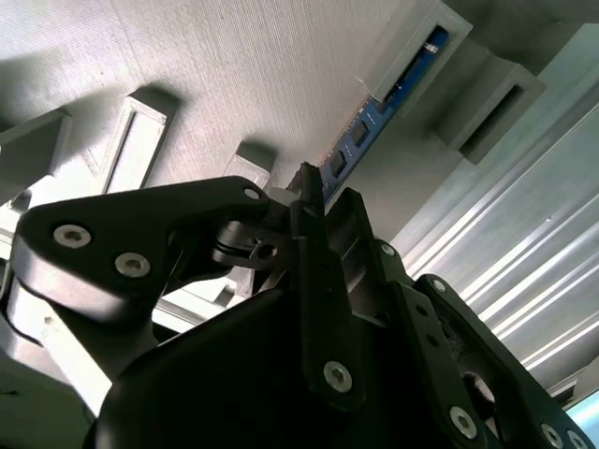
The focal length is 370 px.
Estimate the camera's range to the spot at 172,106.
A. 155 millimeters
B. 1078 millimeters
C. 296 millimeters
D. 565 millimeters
A. 155 millimeters
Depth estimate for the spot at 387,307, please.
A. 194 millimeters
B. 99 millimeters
B. 99 millimeters
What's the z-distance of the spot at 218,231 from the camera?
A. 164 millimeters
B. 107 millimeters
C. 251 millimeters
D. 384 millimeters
B. 107 millimeters
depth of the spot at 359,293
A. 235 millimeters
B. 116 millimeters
B. 116 millimeters
